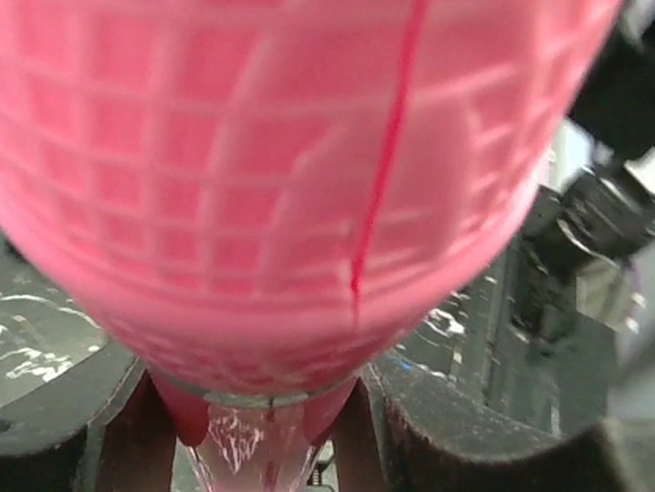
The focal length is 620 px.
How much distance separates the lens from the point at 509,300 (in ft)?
2.091

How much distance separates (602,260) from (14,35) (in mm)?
675

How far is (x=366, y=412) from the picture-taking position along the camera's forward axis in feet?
0.312

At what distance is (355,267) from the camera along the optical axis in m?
0.057

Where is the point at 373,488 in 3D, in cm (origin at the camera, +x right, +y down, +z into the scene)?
(0.6, 3.4, 8.9)

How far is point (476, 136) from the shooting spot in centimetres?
5.0

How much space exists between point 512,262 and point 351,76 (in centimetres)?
65.1

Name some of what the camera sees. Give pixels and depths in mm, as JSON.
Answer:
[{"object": "mic", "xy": [274, 108], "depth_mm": 43}]

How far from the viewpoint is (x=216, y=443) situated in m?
0.106

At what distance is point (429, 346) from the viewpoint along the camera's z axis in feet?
1.875

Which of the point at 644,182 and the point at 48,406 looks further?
the point at 644,182

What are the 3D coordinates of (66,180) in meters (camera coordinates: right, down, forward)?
(-0.022, -0.005, 0.050)

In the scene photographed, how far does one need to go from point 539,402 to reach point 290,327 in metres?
0.574

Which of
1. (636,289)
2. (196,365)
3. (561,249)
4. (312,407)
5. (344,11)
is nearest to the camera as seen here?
(344,11)

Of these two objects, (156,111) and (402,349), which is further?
(402,349)

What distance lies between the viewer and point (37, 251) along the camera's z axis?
0.058m

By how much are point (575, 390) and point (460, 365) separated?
119 mm

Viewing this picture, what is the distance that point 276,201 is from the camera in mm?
49
